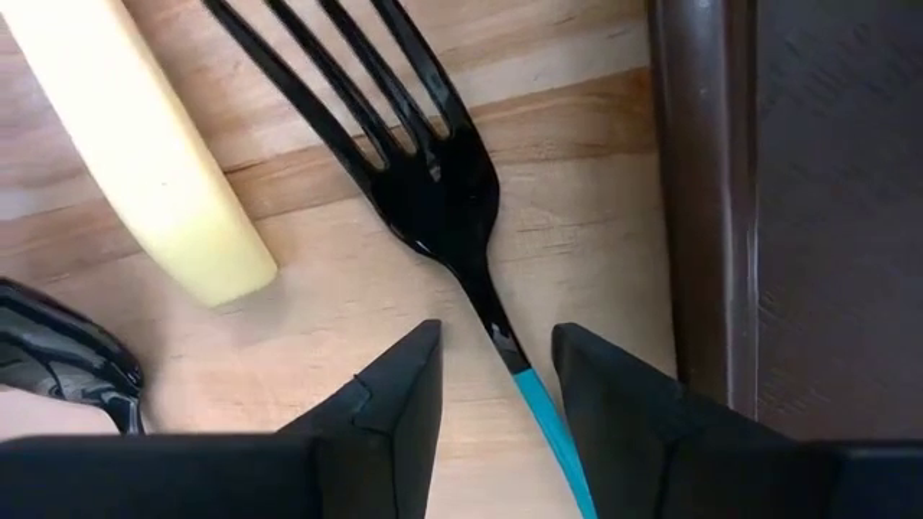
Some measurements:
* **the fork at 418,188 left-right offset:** Left 1.9 cm
